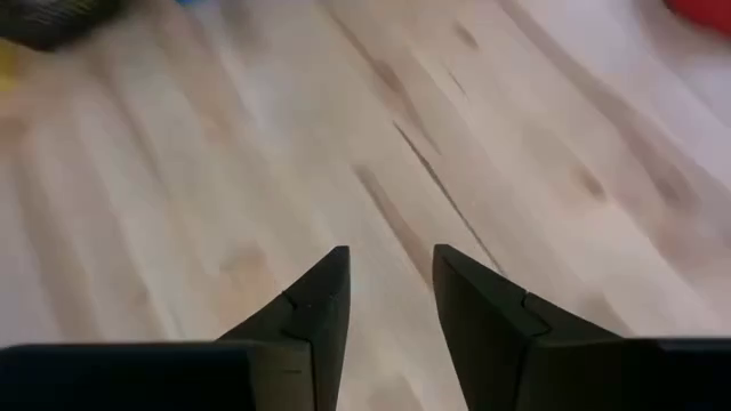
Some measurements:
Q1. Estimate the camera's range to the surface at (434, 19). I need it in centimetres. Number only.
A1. 29.0

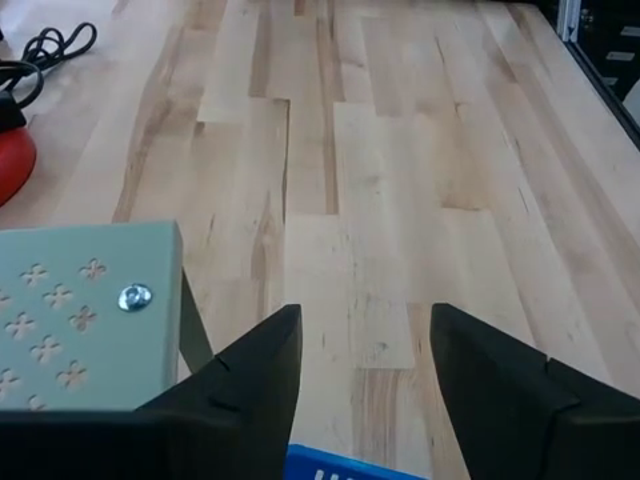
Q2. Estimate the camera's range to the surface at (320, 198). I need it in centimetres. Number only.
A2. 36.2

